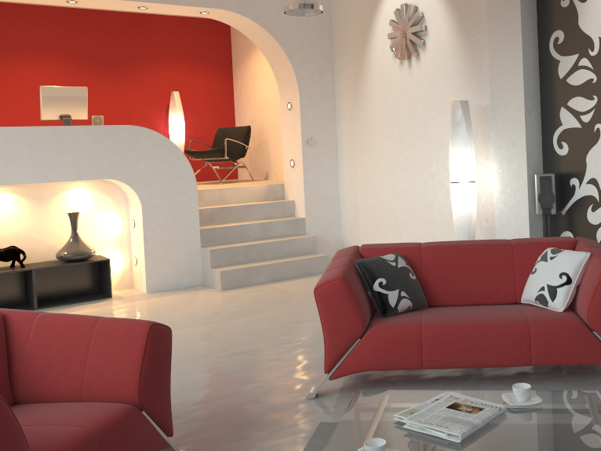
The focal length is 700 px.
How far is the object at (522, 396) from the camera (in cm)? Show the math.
Endpoints: (502, 398), (541, 398)
Physical size ~ 16.3 cm
Size in pixels = 541 - 502 = 39 px
Depth = focal length * physical size / size in pixels = 700 * 16.3 / 39 = 292.6 cm
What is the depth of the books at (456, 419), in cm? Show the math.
Endpoints: (394, 417), (505, 407)
Physical size ~ 44.8 cm
Size in pixels = sqrt((505 - 394)**2 + (417 - 407)**2) = 111 px
Depth = focal length * physical size / size in pixels = 700 * 44.8 / 111 = 282.5 cm
